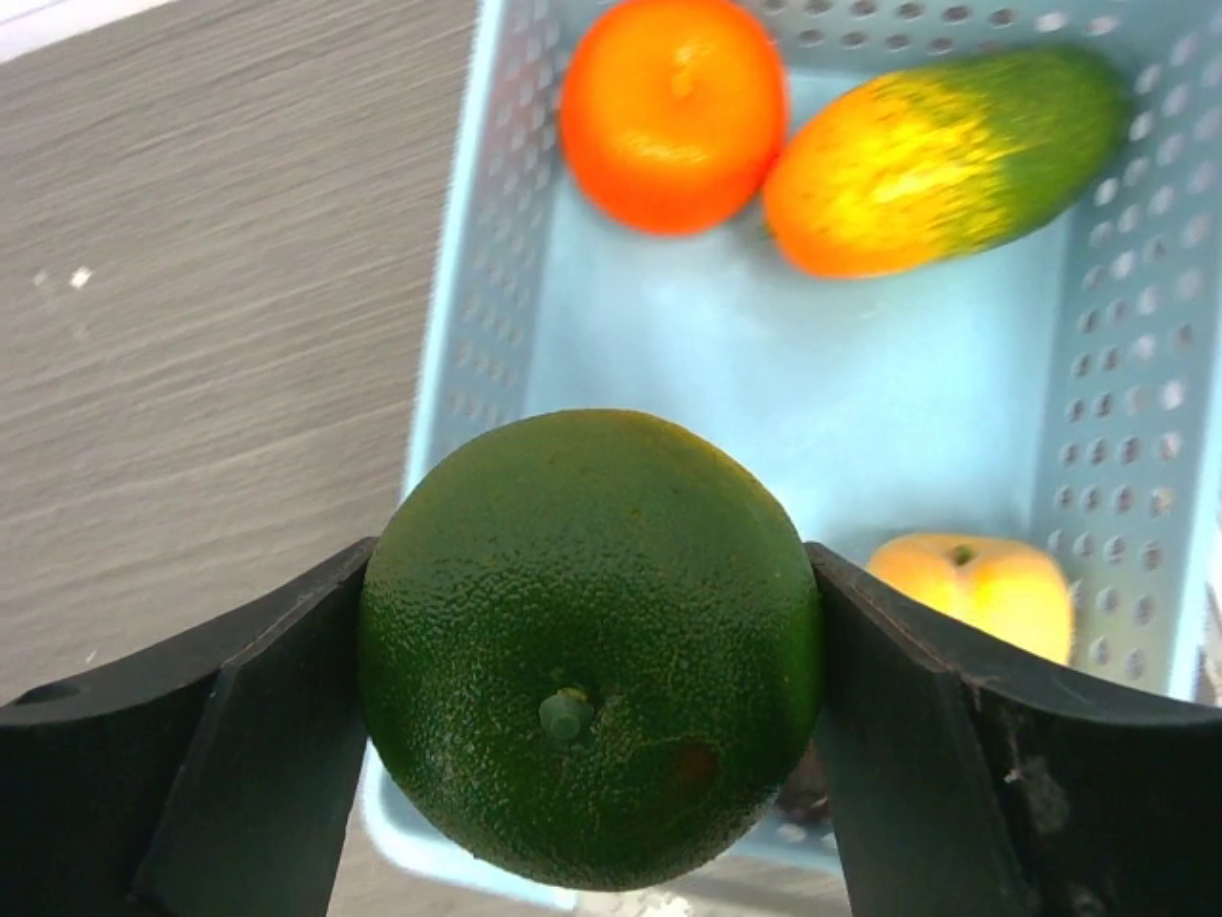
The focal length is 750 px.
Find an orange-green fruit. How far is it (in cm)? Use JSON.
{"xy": [592, 639], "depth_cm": 9.6}
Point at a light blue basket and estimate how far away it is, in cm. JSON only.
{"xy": [1020, 390], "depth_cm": 26.7}
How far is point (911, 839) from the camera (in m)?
0.091
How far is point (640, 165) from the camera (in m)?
0.234
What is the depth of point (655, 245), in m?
0.286
